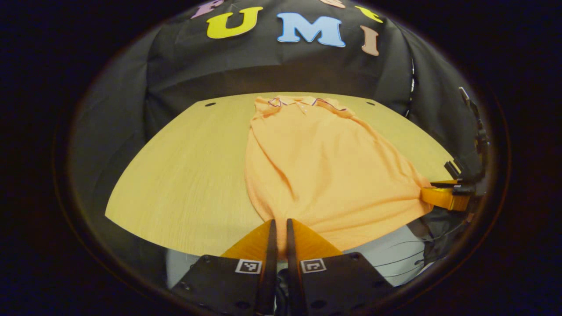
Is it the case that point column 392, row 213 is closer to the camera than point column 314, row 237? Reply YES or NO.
NO
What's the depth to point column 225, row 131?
34.4 centimeters
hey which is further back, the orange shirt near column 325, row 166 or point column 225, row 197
the orange shirt near column 325, row 166
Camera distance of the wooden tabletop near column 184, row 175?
21.8 centimeters
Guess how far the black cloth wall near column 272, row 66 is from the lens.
59.1 centimeters
